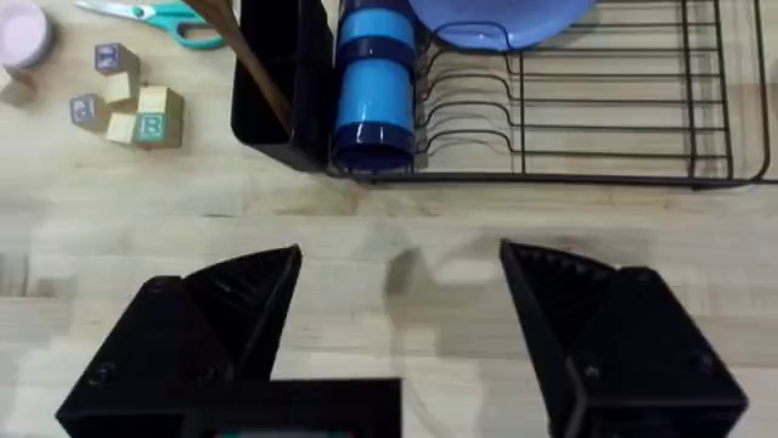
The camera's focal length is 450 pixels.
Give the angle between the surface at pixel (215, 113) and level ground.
around 0°
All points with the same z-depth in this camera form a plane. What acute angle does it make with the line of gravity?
around 79°
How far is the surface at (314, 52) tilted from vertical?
around 3°
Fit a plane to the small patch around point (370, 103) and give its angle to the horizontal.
around 9°
